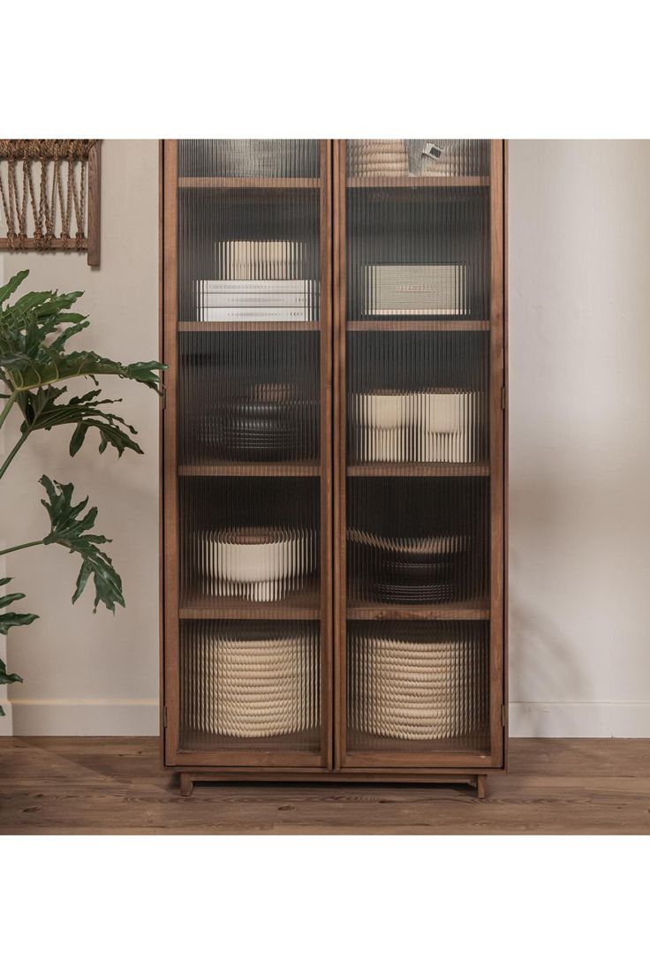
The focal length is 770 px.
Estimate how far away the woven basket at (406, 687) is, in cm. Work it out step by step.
Edges: (347, 687), (481, 687)
True size ≈ 35.3 cm
Size in the image = 481 - 347 = 134 px
Depth = focal length * true size / size in the image = 770 * 35.3 / 134 = 202.8 cm
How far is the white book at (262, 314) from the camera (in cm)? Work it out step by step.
Edges: (200, 315), (311, 315)
True size ≈ 28.7 cm
Size in the image = 311 - 200 = 111 px
Depth = focal length * true size / size in the image = 770 * 28.7 / 111 = 199.1 cm
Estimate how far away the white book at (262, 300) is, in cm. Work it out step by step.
Edges: (201, 300), (309, 300)
True size ≈ 28.0 cm
Size in the image = 309 - 201 = 108 px
Depth = focal length * true size / size in the image = 770 * 28.0 / 108 = 199.6 cm
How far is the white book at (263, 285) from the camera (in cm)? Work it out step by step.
Edges: (196, 286), (317, 285)
True size ≈ 31.1 cm
Size in the image = sqrt((317 - 196)^2 + (286 - 285)^2) = 121 px
Depth = focal length * true size / size in the image = 770 * 31.1 / 121 = 197.9 cm
